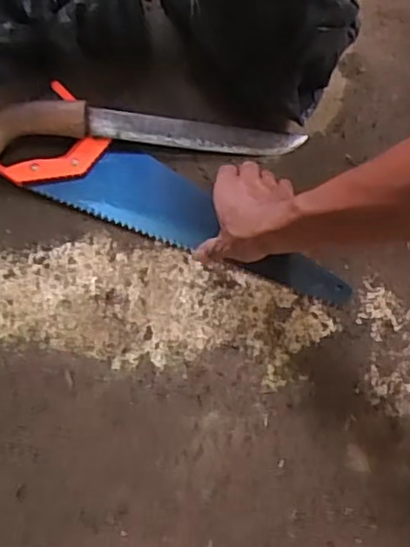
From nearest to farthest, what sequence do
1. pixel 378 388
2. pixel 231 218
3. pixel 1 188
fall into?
pixel 231 218
pixel 378 388
pixel 1 188

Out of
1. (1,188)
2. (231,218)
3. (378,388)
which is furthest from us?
(1,188)

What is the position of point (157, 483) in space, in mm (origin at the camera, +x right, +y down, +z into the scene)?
(-43, 194, 596)

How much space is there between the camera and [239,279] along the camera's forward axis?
2.127 feet

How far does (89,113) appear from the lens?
67.9 cm

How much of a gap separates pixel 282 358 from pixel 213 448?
0.107 meters

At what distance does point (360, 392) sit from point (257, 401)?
3.94 inches

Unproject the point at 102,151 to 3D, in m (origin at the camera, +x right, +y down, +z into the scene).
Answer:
(-0.110, -0.132, 0.687)

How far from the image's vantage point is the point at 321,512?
57.5cm

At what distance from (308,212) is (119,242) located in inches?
10.35

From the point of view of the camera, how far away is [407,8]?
2.386 feet

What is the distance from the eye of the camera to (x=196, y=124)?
0.674 meters

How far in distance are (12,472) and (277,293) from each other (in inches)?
11.93

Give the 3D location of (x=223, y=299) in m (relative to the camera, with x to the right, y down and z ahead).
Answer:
(0.019, 0.026, 0.645)

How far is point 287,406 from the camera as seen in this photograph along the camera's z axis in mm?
605

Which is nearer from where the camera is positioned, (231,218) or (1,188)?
(231,218)

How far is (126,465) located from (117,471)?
10mm

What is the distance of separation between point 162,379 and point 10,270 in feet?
0.653

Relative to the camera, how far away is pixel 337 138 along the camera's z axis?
685 mm

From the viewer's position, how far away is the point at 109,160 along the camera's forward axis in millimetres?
690

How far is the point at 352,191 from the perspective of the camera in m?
0.429

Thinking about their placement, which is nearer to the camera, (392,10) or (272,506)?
(272,506)

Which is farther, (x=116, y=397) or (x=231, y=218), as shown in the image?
(x=116, y=397)
